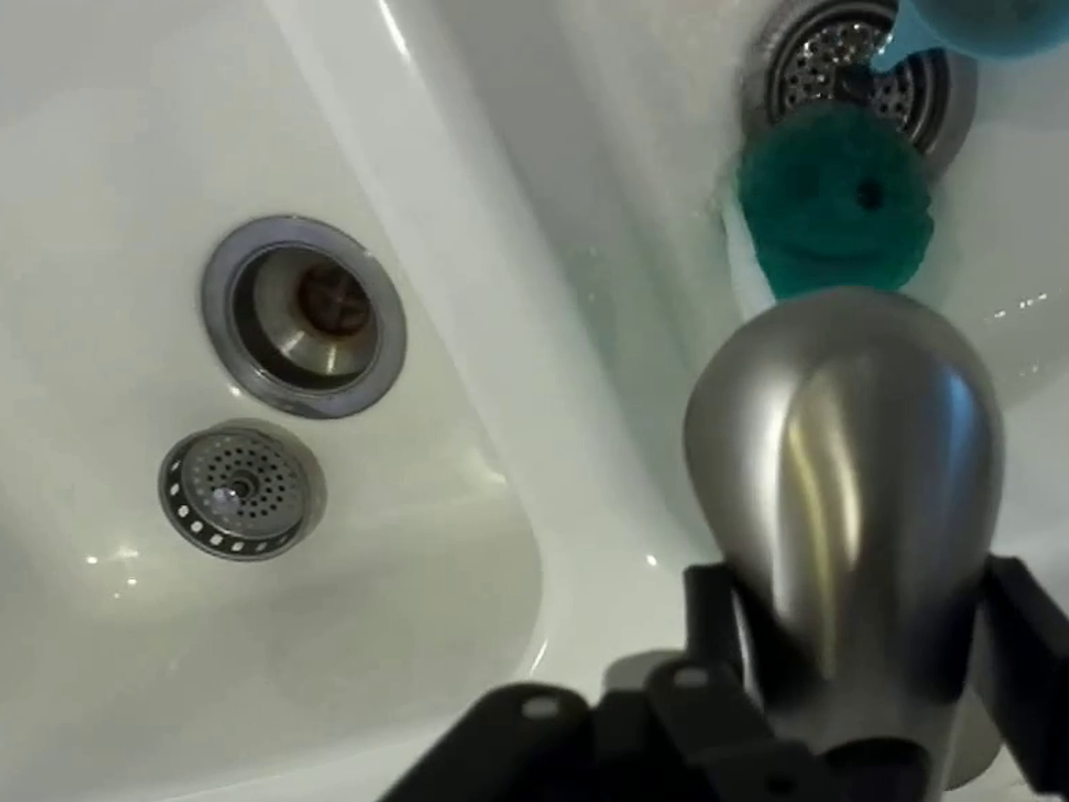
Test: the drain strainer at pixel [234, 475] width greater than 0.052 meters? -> Yes
